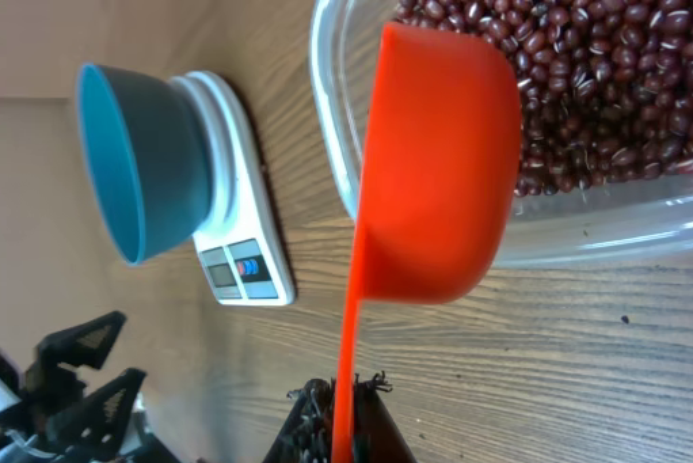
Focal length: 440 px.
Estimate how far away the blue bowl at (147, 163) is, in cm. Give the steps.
Physical size: about 13.9 cm
Edge pixels: (116, 68), (175, 245)
Apparent size = sqrt((175 - 116)^2 + (245 - 68)^2) = 187 px
Depth = focal length * physical size / apparent size = 440 * 13.9 / 187 = 32.7 cm
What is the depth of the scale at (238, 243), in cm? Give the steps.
Physical size: about 21.2 cm
Edge pixels: (192, 72), (254, 304)
Apparent size = sqrt((254 - 192)^2 + (304 - 72)^2) = 240 px
Depth = focal length * physical size / apparent size = 440 * 21.2 / 240 = 38.9 cm
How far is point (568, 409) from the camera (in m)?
0.206
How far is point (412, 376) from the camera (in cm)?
28.6
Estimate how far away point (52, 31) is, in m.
0.694
